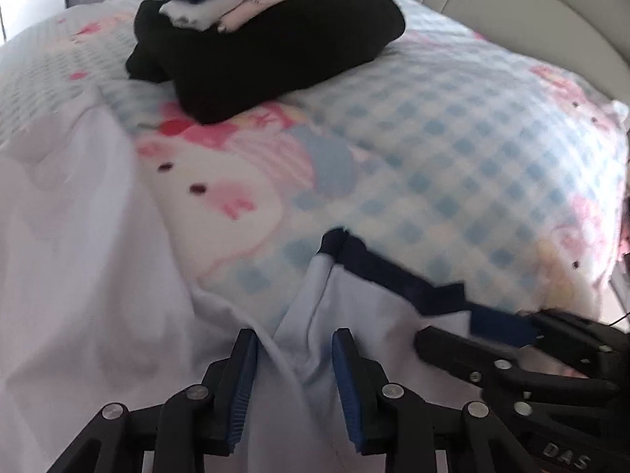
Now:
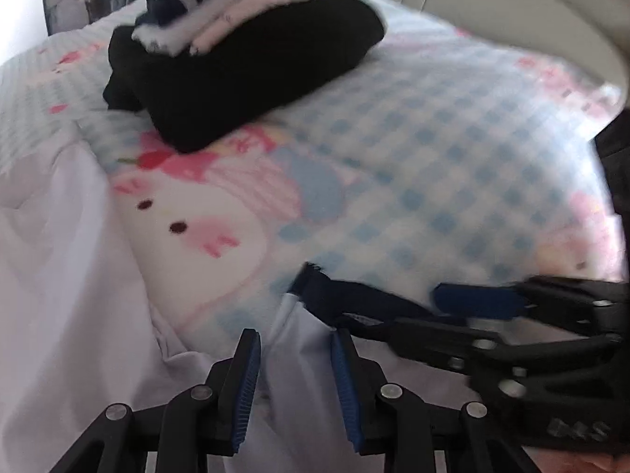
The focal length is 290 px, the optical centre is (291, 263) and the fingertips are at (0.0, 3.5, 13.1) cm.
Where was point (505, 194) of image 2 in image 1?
[508, 188]
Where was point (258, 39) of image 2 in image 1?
[284, 23]
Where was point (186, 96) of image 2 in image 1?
[211, 71]
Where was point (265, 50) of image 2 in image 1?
[290, 34]
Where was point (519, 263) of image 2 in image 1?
[518, 253]
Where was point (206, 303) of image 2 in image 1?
[224, 258]
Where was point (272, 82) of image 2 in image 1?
[294, 64]
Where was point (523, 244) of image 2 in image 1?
[523, 236]
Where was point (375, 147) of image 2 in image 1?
[388, 133]
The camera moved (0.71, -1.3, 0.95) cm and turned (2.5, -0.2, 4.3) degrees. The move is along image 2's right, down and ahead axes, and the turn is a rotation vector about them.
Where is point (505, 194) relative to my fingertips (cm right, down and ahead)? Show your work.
Match in image 1: (508, 188)
Lens distortion: too large to triangulate
Depth by eye ≈ 16.8 cm
Right of the camera ≈ 16.0 cm
Down from the camera ≈ -5.2 cm
Offset = (right, down, depth) - fingertips = (16.0, -5.2, 16.8) - (0.0, 3.5, 13.1) = (16.0, -8.7, 3.7) cm
Would closing now pinch that exact spot? no
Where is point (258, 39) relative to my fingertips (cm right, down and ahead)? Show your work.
Match in image 1: (284, 23)
Lens distortion: too large to triangulate
Depth by eye ≈ 19.8 cm
Right of the camera ≈ -2.9 cm
Down from the camera ≈ -19.8 cm
Offset = (right, down, depth) - fingertips = (-2.9, -19.8, 19.8) - (0.0, 3.5, 13.1) = (-2.9, -23.3, 6.7) cm
Would closing now pinch that exact spot? no
